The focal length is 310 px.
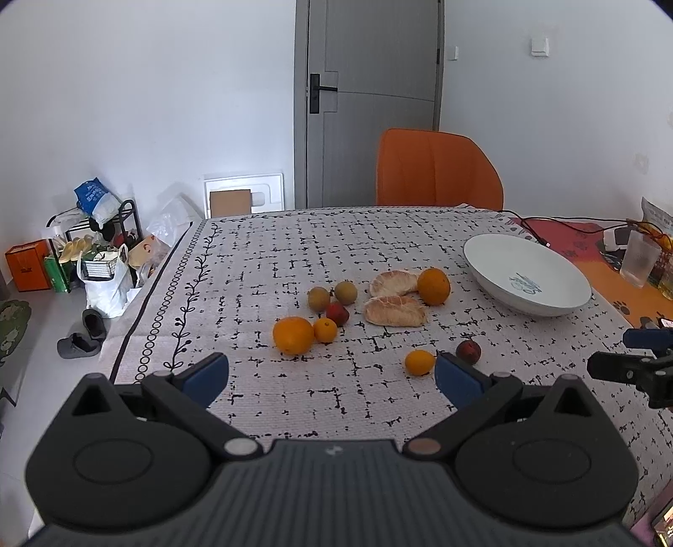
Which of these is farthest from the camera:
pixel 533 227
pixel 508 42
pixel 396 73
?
pixel 396 73

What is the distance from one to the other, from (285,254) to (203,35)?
1596 mm

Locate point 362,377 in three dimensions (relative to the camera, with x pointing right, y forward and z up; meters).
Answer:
(0.025, 0.265, -0.084)

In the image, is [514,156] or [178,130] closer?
[514,156]

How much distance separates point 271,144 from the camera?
159.5 centimetres

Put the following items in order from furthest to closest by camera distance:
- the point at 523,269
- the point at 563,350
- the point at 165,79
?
the point at 165,79 > the point at 523,269 > the point at 563,350

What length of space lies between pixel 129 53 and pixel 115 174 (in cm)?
74.0

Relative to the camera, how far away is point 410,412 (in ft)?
0.759

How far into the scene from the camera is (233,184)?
1.645m

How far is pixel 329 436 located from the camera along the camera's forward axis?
21.3 centimetres

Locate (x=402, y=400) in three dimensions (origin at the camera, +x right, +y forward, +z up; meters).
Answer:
(0.056, 0.242, -0.099)

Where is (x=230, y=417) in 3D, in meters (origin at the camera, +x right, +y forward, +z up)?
(-0.081, 0.219, -0.106)

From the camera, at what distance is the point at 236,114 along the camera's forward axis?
1.467 metres

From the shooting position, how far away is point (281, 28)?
125.0 centimetres

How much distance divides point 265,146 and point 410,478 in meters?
1.776

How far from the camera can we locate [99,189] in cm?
137.6

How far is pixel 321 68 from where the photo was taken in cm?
140.4

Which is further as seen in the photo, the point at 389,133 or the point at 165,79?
the point at 165,79

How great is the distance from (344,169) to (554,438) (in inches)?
71.18

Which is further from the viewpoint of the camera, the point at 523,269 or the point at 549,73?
the point at 549,73

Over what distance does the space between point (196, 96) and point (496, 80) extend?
152.3 centimetres

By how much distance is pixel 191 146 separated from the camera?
4.921 ft

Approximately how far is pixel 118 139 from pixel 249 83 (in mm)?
826
